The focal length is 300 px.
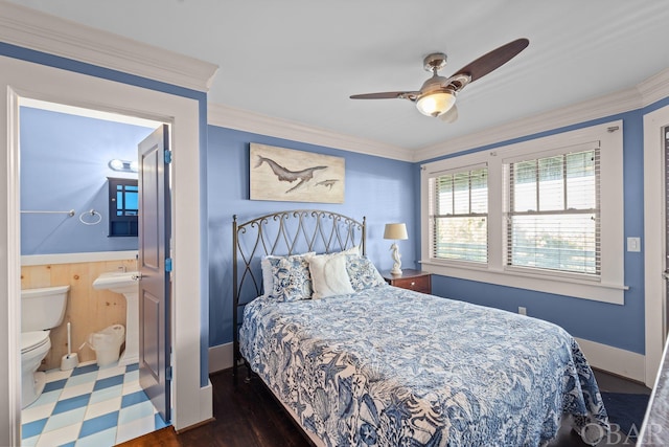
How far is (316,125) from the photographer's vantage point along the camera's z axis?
3.33m

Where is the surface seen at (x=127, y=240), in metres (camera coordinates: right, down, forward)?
(-2.21, 0.18, 3.18)

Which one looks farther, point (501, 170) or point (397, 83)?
point (501, 170)

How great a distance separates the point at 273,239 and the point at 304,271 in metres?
0.61

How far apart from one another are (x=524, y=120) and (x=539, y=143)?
0.96 ft

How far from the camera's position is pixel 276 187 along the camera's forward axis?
3193 mm

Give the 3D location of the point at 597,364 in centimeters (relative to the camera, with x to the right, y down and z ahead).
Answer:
(244, 131, 278)

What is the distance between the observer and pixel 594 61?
2.07m

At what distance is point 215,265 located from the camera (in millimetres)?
2859

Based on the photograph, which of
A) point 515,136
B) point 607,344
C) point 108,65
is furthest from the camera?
point 515,136

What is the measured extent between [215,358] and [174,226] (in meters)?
1.51

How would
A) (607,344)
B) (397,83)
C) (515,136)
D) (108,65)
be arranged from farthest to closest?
(515,136) > (607,344) > (397,83) > (108,65)

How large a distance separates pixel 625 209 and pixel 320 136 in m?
3.00

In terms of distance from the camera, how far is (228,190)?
2945 mm

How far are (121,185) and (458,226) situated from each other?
4.02 meters

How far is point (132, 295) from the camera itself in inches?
116

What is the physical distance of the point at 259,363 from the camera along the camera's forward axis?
2.28 m

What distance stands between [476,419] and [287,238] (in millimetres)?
2451

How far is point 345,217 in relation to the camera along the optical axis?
3.75 m

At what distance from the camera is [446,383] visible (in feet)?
4.19

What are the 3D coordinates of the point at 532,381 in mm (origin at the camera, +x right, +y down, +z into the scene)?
(979, 780, 1479)

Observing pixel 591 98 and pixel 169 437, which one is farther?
pixel 591 98
